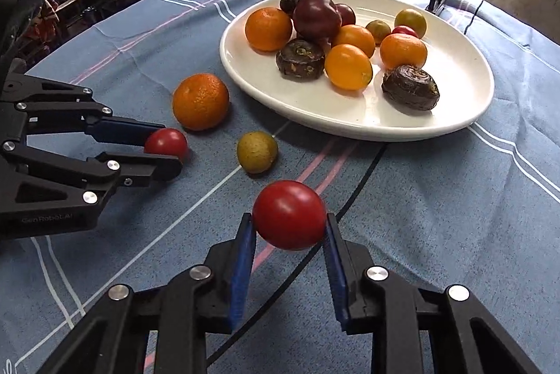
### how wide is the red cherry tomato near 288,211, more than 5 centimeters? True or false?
False

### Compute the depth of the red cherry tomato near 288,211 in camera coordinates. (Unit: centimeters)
Looks like 10.6 centimeters.

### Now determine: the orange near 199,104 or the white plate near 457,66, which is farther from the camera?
I'd go with the white plate.

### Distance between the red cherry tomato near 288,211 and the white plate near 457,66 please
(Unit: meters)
About 0.239 meters, straight-line.

